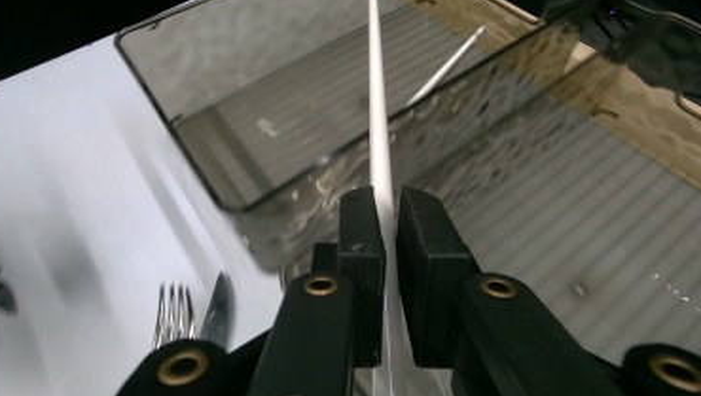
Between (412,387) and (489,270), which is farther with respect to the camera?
(489,270)

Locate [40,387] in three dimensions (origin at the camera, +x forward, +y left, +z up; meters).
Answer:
(0.210, 0.159, -0.097)

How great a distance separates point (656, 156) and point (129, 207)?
0.344 metres

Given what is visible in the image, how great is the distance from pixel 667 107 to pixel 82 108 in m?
0.413

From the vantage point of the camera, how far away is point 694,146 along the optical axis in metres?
0.253

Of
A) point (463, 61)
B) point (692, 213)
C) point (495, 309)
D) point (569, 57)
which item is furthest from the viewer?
point (463, 61)

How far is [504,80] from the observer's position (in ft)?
0.801

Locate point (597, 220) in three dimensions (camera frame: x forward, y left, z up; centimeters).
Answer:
(24.5, -14.6, -1.3)

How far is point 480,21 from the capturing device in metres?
0.339

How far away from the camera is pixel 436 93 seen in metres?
0.203

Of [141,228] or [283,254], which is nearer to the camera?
[283,254]

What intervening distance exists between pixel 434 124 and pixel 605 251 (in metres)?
0.121

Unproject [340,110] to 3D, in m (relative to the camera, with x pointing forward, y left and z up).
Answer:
(0.300, 0.008, 0.064)

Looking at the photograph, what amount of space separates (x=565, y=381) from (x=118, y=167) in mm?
305

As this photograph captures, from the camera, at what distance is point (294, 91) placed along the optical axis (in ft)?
1.025

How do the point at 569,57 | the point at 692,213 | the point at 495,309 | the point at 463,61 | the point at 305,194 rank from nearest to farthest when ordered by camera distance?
1. the point at 495,309
2. the point at 305,194
3. the point at 692,213
4. the point at 569,57
5. the point at 463,61

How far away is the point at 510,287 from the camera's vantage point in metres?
0.067

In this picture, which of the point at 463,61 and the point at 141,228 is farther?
the point at 463,61

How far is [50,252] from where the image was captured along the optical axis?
0.252 meters

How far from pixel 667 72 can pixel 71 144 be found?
40.2 cm

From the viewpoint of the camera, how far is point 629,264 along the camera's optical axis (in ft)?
0.752

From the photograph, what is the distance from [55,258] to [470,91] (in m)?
0.266

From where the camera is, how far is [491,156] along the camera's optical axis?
219mm
